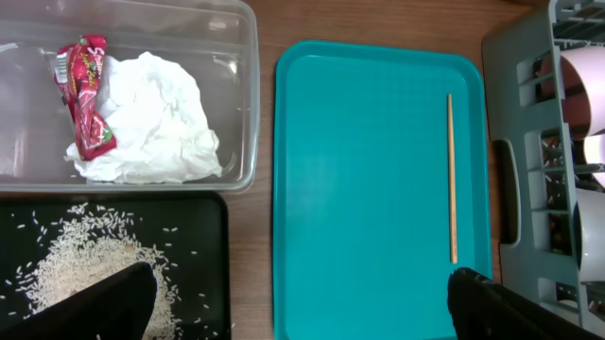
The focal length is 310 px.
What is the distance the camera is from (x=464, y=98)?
456 millimetres

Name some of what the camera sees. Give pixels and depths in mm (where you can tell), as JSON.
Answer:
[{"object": "clear tub", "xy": [240, 104]}, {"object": "crumpled napkin", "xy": [155, 132], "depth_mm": 345}, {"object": "red-and-white wrapper", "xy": [85, 94], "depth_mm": 313}]

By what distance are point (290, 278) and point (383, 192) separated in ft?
0.548

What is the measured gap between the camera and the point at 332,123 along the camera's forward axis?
414 millimetres

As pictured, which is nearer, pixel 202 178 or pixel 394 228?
pixel 202 178

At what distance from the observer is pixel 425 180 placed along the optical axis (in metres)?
0.432

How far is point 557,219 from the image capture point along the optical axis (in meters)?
0.377

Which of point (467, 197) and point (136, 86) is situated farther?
point (467, 197)

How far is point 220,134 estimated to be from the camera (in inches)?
15.04

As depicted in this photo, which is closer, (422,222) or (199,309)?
(199,309)

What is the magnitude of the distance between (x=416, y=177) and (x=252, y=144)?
24.6 centimetres

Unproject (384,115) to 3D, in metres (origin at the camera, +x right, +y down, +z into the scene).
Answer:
(0.113, -0.078, 0.429)

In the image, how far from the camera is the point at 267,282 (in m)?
0.382

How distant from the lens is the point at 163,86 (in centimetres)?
34.9

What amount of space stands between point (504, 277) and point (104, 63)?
0.597m

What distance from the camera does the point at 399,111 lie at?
43.4 cm

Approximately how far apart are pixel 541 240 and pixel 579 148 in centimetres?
16.6

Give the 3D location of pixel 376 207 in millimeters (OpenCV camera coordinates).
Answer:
(99, 49, 416)
